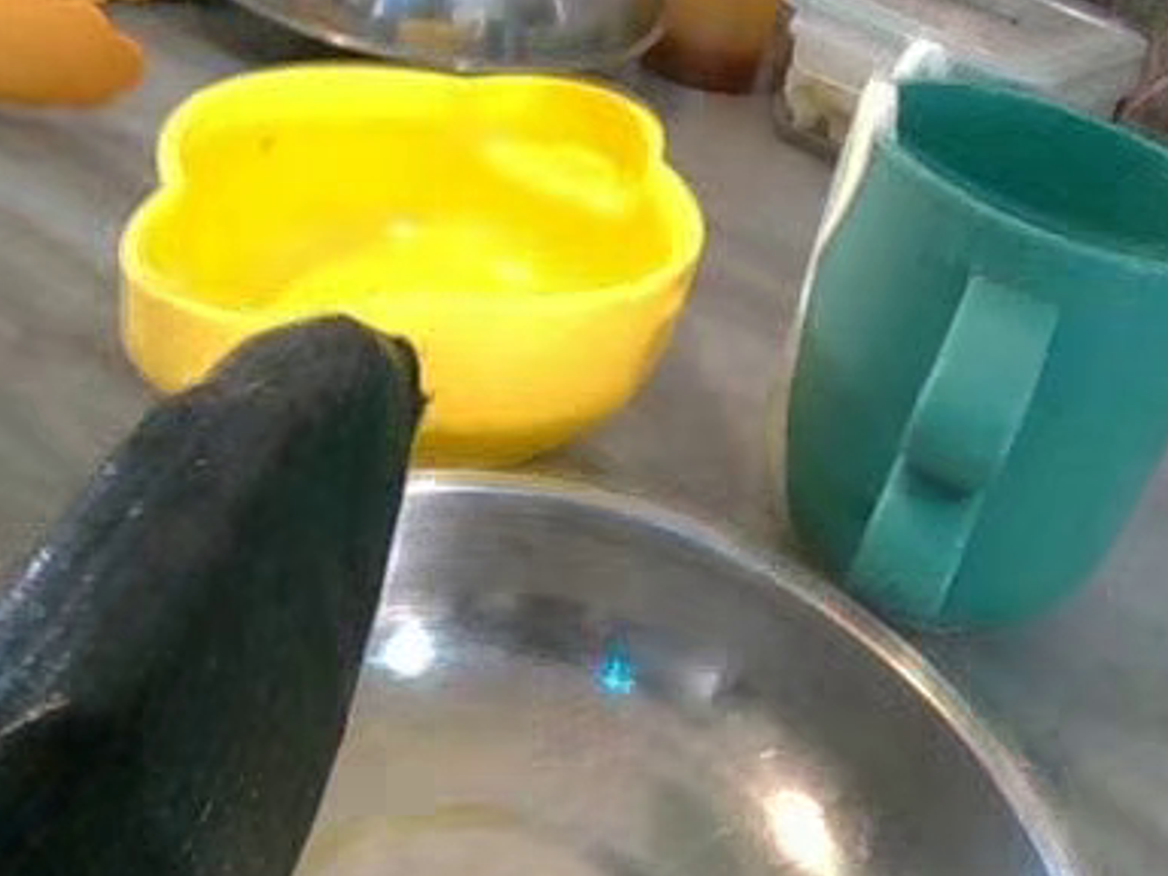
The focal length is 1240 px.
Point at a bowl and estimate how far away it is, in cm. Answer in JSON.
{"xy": [506, 223], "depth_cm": 29.1}
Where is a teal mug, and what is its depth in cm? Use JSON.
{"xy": [1035, 281], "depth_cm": 20.3}
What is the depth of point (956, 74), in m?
0.415
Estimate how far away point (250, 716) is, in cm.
6.8
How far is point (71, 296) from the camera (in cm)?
26.9
